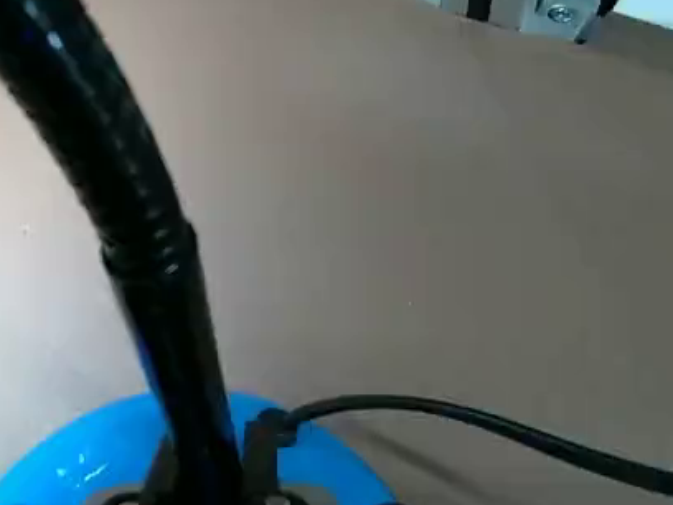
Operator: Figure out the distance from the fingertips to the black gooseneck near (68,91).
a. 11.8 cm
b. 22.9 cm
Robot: a
